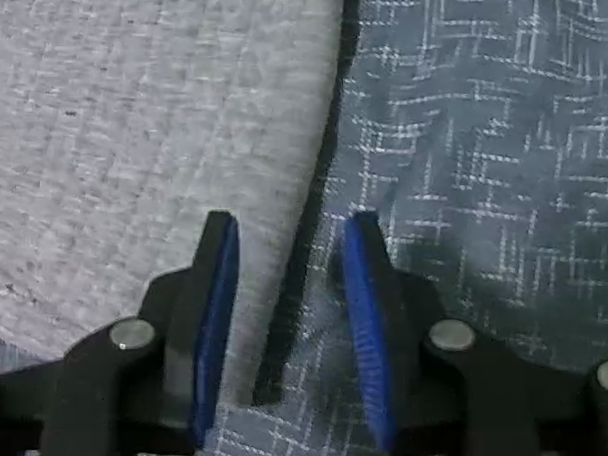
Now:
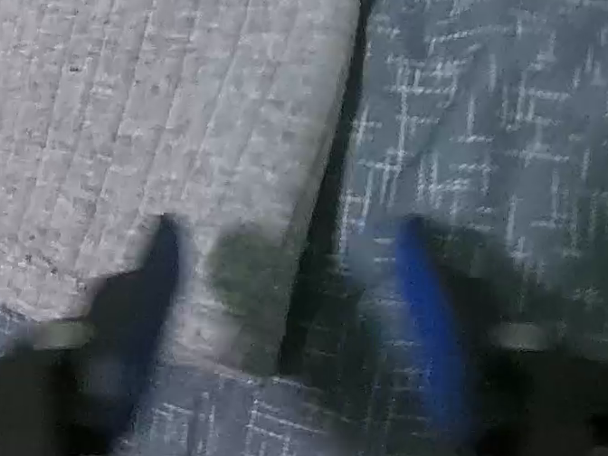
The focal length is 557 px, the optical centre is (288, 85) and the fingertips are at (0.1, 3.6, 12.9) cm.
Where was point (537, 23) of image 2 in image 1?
[494, 91]
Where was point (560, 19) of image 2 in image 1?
[515, 88]
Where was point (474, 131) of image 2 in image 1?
[430, 190]
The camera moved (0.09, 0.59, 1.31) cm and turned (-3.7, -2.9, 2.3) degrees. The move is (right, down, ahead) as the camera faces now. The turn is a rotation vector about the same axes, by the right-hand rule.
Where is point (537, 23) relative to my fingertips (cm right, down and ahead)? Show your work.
In image 1: (494, 91)
Lens distortion: too large to triangulate
Depth by eye ≈ 13.9 cm
Right of the camera ≈ 6.7 cm
Down from the camera ≈ -1.7 cm
Offset = (right, down, depth) - fingertips = (6.7, -1.7, 13.9) - (0.1, 3.6, 12.9) = (6.6, -5.3, 1.0) cm
Would the fingertips close on that exact spot? no
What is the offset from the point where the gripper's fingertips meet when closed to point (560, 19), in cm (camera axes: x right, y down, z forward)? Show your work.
In image 1: (515, 88)
Lens distortion: too large to triangulate
Depth by eye ≈ 13.7 cm
Right of the camera ≈ 7.3 cm
Down from the camera ≈ -1.8 cm
Offset = (right, down, depth) - fingertips = (7.3, -1.8, 13.7) - (0.1, 3.6, 12.9) = (7.2, -5.4, 0.8) cm
Would the fingertips close on that exact spot? no
